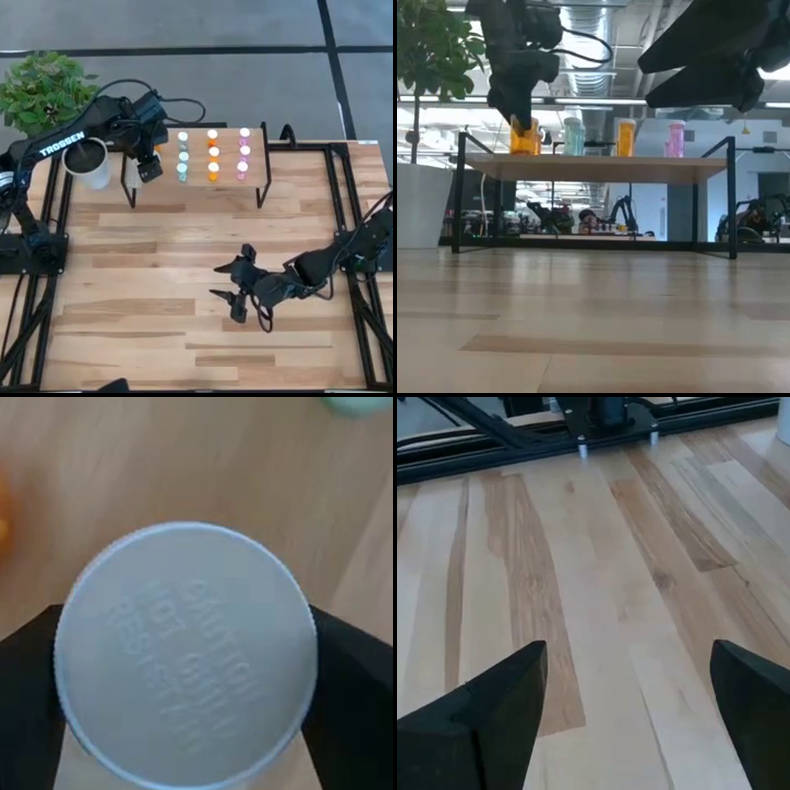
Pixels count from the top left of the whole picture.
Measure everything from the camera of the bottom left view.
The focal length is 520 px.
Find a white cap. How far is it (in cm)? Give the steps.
Position in the image: (186, 658)
Opposite edges: (55, 658), (317, 658)
Size in the image = 317 - 55 = 262 px
Actual size: about 4.4 cm
Depth = focal length * actual size / size in the image = 520 * 4.4 / 262 = 8.7 cm
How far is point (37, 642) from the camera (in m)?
0.085
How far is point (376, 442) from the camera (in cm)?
15.6
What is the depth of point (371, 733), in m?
0.072
